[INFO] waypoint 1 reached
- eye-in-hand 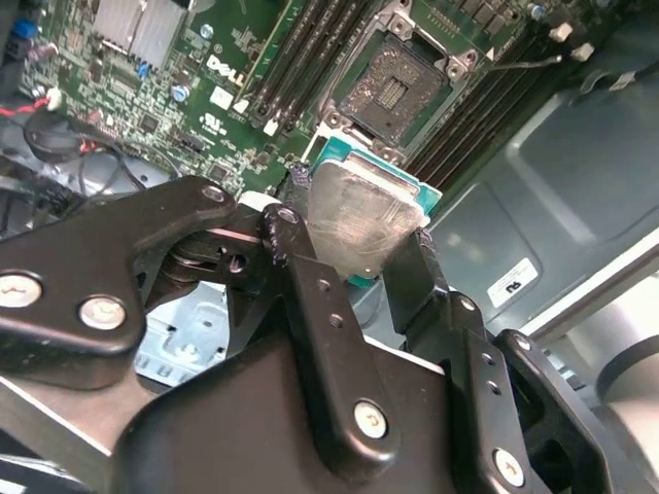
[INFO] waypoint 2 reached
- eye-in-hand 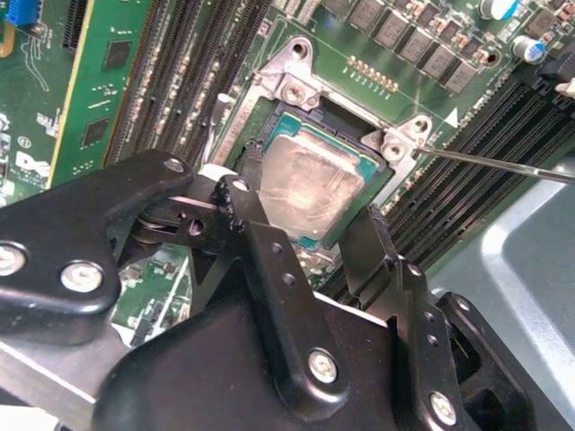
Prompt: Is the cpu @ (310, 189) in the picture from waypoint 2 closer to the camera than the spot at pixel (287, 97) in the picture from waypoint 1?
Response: Yes

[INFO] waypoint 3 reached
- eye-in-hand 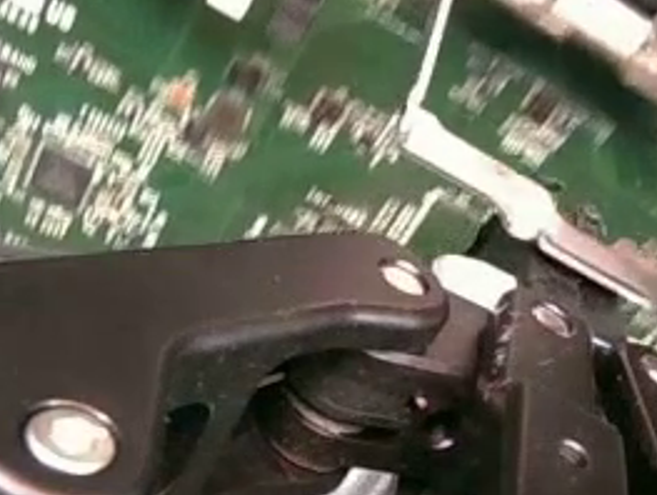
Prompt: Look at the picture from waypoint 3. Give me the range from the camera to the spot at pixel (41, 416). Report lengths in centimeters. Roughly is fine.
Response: 7 centimeters

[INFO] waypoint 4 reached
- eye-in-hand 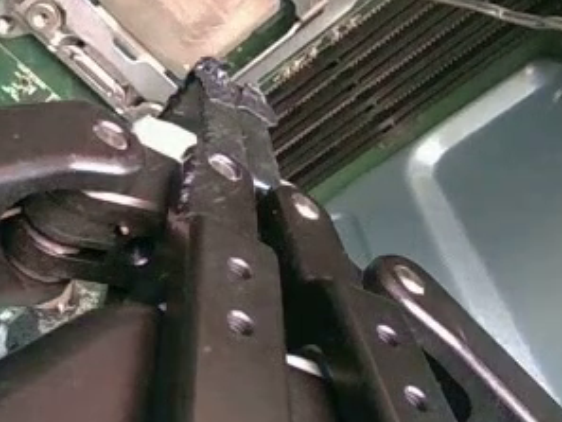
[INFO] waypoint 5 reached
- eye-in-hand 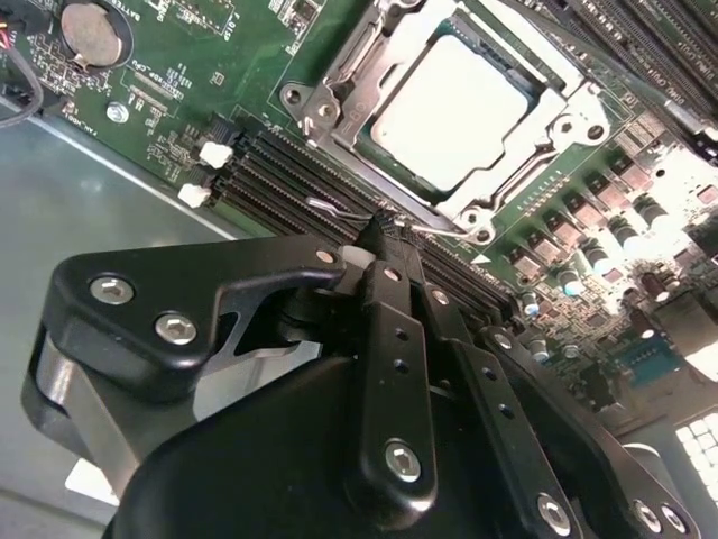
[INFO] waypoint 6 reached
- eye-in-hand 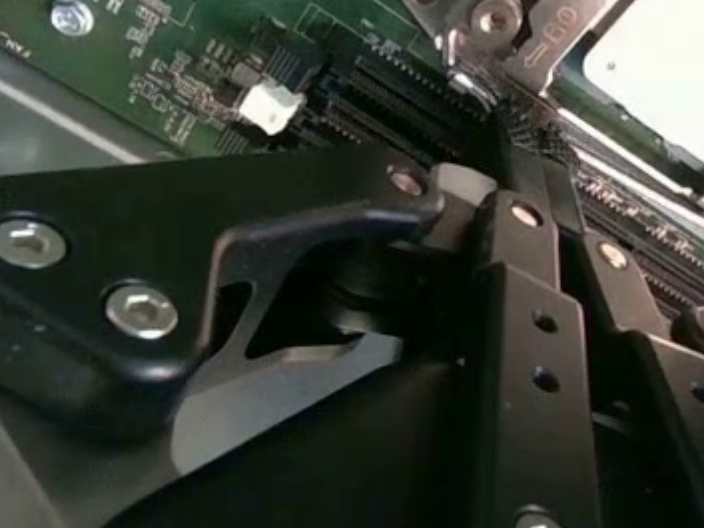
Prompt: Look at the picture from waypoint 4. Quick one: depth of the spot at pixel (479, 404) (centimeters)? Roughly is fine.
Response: 11 centimeters

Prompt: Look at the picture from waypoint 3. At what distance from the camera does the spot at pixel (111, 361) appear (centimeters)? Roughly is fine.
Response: 8 centimeters

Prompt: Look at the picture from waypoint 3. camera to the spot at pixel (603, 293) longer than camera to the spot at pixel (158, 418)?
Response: Yes

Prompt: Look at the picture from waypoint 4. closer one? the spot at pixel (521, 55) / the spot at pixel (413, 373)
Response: The spot at pixel (413, 373)

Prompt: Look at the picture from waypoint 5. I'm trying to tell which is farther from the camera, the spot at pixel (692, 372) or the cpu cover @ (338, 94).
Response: The spot at pixel (692, 372)

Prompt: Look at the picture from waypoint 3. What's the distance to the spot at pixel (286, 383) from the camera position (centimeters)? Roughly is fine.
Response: 11 centimeters

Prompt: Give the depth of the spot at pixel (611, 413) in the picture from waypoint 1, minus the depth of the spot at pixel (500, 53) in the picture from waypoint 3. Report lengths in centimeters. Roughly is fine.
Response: 12 centimeters

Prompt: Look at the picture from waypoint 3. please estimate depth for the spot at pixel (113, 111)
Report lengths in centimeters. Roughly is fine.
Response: 20 centimeters

